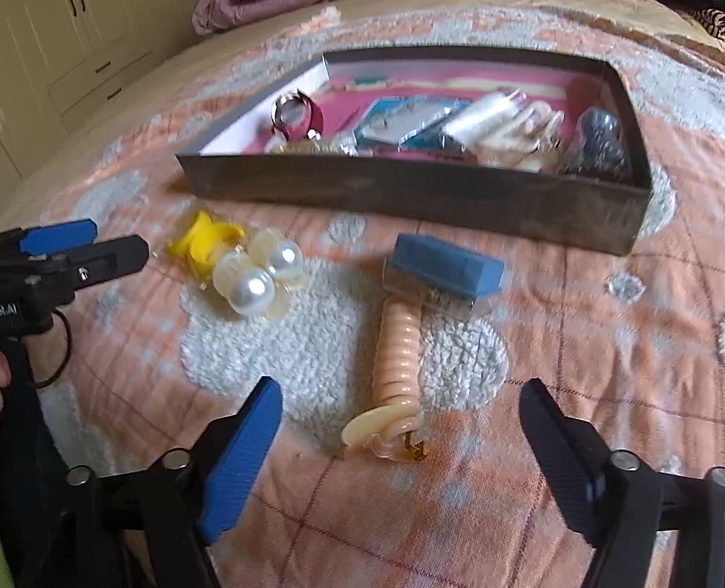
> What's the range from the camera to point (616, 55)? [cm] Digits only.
33.7
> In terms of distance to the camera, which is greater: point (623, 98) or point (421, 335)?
point (623, 98)
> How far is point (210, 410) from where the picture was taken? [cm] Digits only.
16.0
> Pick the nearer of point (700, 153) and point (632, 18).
point (700, 153)
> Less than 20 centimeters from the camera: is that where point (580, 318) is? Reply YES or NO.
YES
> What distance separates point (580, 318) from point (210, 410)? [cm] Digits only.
17.1
